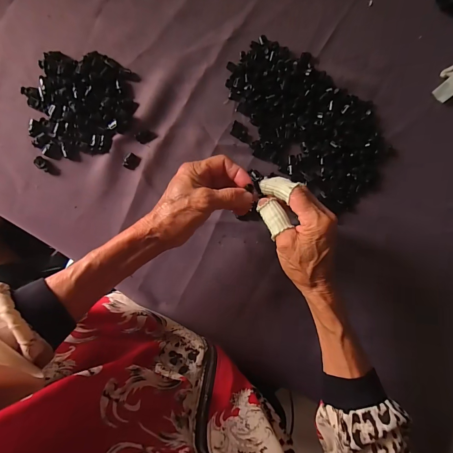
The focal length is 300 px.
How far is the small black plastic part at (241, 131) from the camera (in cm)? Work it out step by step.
Edges: (232, 126), (252, 139)
Real span ≈ 3.5 cm
Apparent span = sqrt((252 - 232)^2 + (139 - 126)^2) = 24 px
Distance from the camera = focal length * real span / apparent span = 300 * 3.5 / 24 = 43.8 cm
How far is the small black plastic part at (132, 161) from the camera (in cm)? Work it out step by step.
Edges: (136, 155), (126, 168)
Real span ≈ 2.2 cm
Apparent span = sqrt((136 - 126)^2 + (168 - 155)^2) = 16 px
Distance from the camera = focal length * real span / apparent span = 300 * 2.2 / 16 = 41.2 cm
